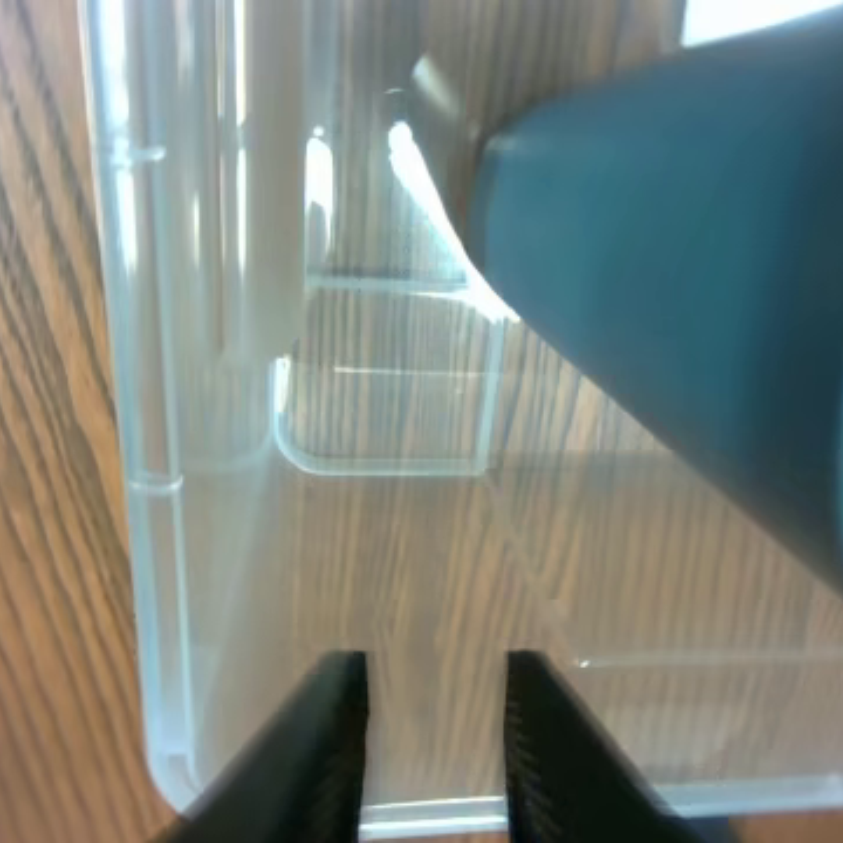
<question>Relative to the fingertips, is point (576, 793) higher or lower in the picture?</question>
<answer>In the picture, point (576, 793) appears lower than the fingertips.</answer>
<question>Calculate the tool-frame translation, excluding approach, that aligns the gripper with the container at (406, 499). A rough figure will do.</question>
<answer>Move the gripper 1cm left and 8cm down.</answer>
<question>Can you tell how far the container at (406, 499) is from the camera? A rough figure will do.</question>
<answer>29cm or so.</answer>
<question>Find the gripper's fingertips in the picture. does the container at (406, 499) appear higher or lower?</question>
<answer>In the picture, the container at (406, 499) appears higher than the gripper's fingertips.</answer>
